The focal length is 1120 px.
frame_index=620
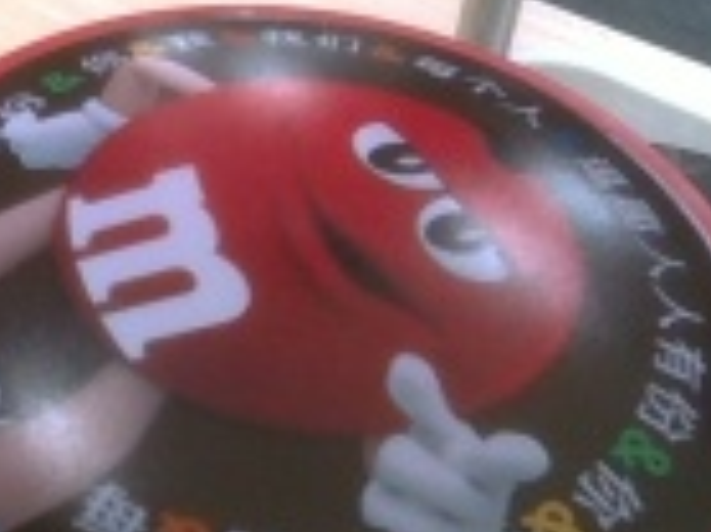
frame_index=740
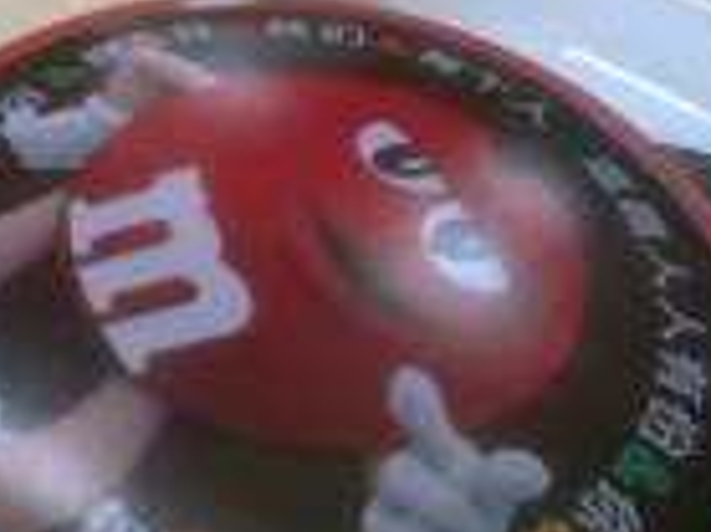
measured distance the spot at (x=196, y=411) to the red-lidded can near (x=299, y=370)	0.3 inches
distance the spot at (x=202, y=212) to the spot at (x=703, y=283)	1.4 inches
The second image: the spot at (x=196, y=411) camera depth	2.8 inches
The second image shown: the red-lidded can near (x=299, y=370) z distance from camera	2.9 inches
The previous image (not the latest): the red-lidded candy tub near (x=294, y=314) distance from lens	3.0 inches
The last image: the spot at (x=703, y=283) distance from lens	3.4 inches
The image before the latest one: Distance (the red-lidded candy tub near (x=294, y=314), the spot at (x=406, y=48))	1.3 inches
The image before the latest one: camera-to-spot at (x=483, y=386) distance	3.0 inches
